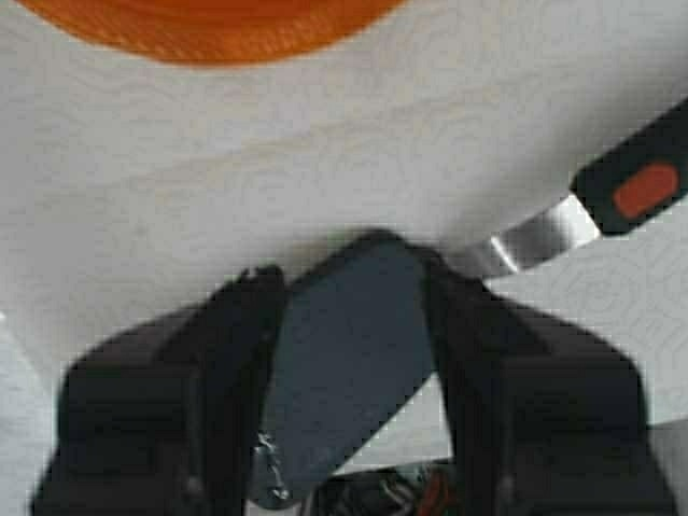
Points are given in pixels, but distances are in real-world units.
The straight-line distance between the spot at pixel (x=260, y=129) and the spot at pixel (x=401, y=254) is 6.7 cm.
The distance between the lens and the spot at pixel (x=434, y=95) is 23.3 cm.
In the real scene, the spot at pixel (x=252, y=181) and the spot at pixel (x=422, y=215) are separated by 6.4 cm, point to point.
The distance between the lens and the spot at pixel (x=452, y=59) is 22.6 cm.
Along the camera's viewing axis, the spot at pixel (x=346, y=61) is 22.9 cm out.
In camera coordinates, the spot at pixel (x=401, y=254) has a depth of 24.6 cm.
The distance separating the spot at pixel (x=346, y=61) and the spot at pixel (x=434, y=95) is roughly 3.2 cm.
